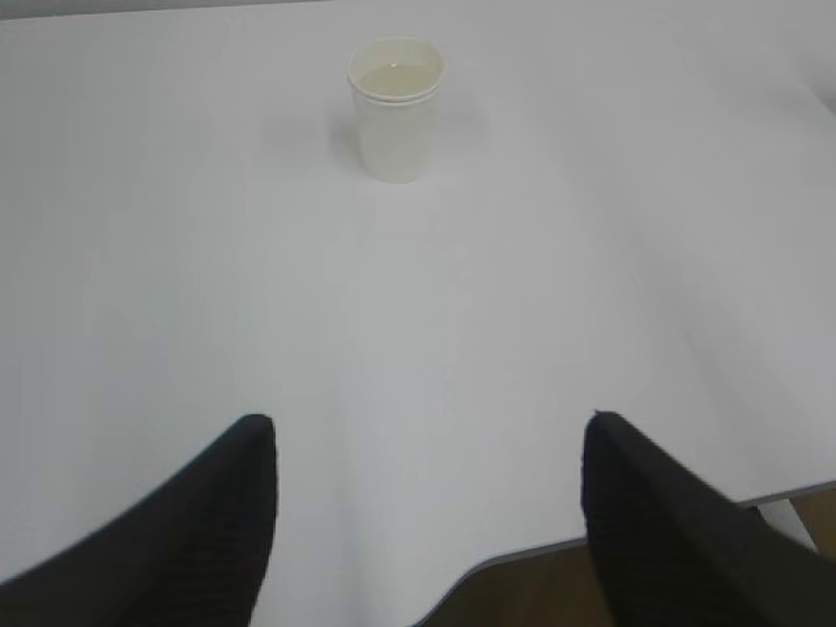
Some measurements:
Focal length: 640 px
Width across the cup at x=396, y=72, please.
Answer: 5.5 cm
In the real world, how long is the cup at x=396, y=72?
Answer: 10.4 cm
